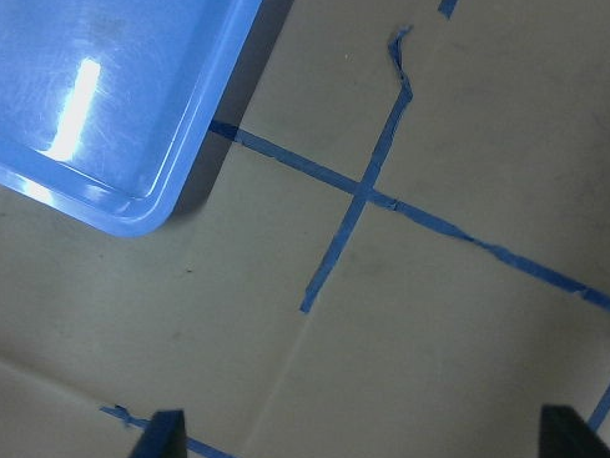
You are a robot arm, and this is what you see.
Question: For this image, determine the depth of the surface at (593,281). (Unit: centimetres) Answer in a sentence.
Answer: The camera sees the surface at (593,281) at a depth of 41.3 cm.

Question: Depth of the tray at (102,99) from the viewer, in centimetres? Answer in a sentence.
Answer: Relative to the camera, the tray at (102,99) sits at a depth of 41.2 cm.

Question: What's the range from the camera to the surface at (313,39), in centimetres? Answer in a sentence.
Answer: The surface at (313,39) sits 39.7 cm from the camera.

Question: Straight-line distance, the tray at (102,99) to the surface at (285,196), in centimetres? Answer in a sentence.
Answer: The tray at (102,99) and the surface at (285,196) sit about 14.6 cm from each other.

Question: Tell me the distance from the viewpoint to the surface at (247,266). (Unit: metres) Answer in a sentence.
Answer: The range from the camera to the surface at (247,266) is 0.426 m.

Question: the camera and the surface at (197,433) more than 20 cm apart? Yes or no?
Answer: yes

